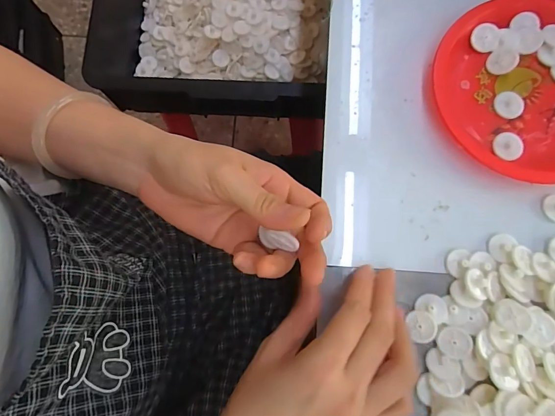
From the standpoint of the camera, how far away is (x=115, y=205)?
1.072 feet

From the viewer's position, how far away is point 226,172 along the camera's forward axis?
0.714ft

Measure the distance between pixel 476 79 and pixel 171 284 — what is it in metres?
0.33

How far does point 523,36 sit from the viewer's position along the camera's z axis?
0.30 metres

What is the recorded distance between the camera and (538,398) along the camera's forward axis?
9.27 inches

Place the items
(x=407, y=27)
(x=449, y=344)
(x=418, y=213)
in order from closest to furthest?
(x=449, y=344)
(x=418, y=213)
(x=407, y=27)

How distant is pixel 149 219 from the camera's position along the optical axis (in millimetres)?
364

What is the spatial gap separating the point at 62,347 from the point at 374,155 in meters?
0.24

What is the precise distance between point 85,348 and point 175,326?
11.9 centimetres

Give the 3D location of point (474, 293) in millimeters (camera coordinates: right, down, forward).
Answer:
(137, 60, 259)

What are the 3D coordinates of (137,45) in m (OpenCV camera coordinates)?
(-0.201, -0.233, 0.534)

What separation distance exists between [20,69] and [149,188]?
0.17 m

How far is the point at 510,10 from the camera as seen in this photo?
30.0cm

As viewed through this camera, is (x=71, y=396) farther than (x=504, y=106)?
No

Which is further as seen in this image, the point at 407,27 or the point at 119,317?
the point at 407,27

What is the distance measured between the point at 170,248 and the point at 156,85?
7.23 inches

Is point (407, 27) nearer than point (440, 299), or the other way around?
point (440, 299)

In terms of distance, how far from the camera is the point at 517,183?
285mm

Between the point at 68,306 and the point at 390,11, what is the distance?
1.075 ft

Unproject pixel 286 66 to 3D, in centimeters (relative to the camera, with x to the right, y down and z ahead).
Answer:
(1.1, -17.8, 46.7)

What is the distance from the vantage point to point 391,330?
0.23m

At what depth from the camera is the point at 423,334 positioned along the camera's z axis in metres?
0.26

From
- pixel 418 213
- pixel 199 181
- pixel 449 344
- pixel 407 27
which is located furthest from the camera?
pixel 407 27
